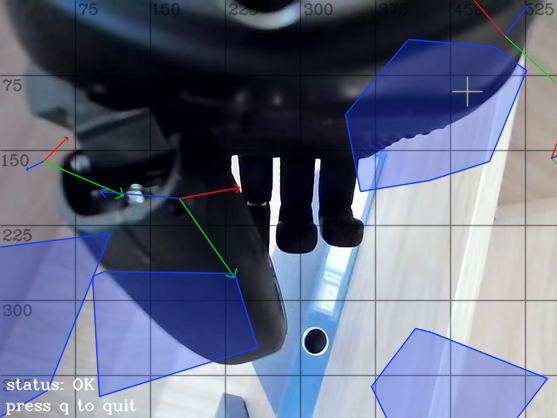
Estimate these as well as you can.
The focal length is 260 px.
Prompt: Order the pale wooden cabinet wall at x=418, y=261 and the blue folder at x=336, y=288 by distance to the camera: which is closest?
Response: the pale wooden cabinet wall

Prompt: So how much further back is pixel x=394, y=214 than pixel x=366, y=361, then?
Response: ~30 mm

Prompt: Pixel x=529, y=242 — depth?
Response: ~471 mm

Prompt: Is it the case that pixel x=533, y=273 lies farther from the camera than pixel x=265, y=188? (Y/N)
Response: Y

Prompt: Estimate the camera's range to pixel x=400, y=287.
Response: ~186 mm

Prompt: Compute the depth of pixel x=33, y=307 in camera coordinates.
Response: ~426 mm

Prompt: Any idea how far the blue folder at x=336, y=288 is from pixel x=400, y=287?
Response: ~75 mm

